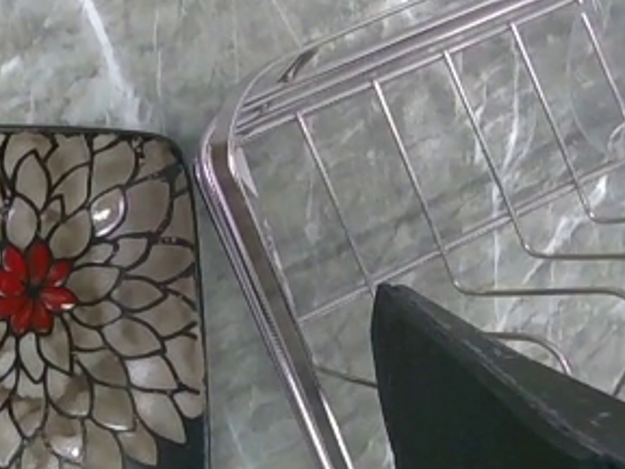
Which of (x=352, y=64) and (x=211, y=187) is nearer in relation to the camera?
(x=211, y=187)

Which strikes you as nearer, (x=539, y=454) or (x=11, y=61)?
(x=539, y=454)

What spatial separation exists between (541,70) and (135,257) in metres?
0.181

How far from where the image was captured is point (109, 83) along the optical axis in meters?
0.284

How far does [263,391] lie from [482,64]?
151mm

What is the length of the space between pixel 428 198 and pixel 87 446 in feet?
0.508

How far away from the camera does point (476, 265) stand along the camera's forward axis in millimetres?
342

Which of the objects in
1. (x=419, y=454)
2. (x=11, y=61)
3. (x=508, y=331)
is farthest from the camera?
(x=508, y=331)

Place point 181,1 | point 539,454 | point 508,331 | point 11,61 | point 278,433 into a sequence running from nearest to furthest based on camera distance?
1. point 539,454
2. point 11,61
3. point 181,1
4. point 278,433
5. point 508,331

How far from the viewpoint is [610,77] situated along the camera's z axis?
36.3 centimetres

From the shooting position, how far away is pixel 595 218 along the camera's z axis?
358 mm

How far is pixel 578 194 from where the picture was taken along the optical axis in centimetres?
35.9

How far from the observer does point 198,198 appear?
298mm

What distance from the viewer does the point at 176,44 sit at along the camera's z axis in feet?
0.962

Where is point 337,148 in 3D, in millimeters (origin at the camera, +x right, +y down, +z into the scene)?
(8, -32, 318)

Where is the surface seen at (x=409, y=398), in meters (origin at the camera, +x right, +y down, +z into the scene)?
(0.014, 0.024, 0.131)

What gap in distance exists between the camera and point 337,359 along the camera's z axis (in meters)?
0.321

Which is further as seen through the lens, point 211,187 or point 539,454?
point 211,187

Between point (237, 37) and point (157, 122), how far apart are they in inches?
1.68

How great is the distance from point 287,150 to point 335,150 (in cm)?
1.9

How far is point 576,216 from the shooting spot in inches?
14.12

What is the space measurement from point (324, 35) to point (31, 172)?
0.396ft

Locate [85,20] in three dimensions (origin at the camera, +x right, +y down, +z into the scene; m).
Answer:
(-0.077, -0.073, 0.280)
